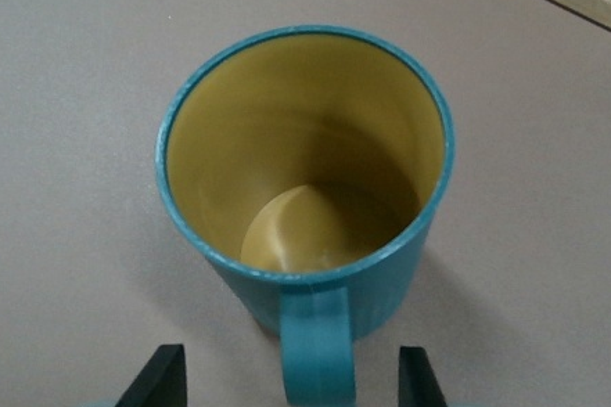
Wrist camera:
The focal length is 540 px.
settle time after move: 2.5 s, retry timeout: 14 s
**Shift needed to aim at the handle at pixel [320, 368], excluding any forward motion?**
0.9 cm to the right and 2.1 cm up

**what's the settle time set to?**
2.5 s

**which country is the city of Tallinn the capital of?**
Estonia

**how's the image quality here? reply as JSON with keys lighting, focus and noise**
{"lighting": "dim, soft shadows", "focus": "slightly soft", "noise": "some grain"}

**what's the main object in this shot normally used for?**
holding drinks

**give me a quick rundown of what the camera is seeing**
A teal mug with a mustard-yellow inside stands upright on a plain grey surface, with its handle pointing toward the bottom of the frame. It looks empty. Two dark gripper fingertips show at the bottom edge, one on either side of the handle.

